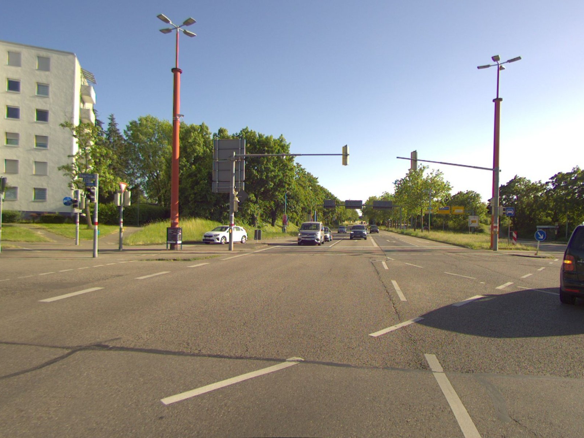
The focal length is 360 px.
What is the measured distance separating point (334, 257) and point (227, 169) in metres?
9.86

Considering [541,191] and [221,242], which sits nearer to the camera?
[221,242]

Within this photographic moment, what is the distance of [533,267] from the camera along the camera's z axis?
12.6 meters

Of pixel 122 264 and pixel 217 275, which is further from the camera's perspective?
pixel 122 264

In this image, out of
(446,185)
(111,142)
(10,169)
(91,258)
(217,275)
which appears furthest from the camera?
(111,142)

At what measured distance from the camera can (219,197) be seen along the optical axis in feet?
139

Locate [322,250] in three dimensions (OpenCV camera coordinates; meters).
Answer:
(1.55, 1.57, 18.77)

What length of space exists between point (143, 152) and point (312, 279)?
7003 centimetres

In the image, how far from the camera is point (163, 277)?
9.04m

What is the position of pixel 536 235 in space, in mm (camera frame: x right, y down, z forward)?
(13964, 903, 20784)

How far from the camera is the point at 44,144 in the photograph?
38997 mm

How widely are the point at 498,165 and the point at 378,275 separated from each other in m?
18.5

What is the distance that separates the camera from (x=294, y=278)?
30.9 ft

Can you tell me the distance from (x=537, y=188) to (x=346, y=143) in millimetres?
73753

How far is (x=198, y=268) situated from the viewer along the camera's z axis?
1096 cm

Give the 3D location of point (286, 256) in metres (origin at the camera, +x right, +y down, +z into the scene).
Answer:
(-0.23, 1.57, 15.86)

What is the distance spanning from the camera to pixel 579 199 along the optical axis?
56.5 metres

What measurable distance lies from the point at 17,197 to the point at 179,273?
127 feet

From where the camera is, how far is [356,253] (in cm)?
1724

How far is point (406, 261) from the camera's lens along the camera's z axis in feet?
46.2

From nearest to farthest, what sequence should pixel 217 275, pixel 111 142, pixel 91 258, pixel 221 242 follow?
pixel 217 275
pixel 91 258
pixel 221 242
pixel 111 142

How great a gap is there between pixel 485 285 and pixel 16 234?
93.3 ft

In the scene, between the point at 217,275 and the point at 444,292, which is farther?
the point at 217,275
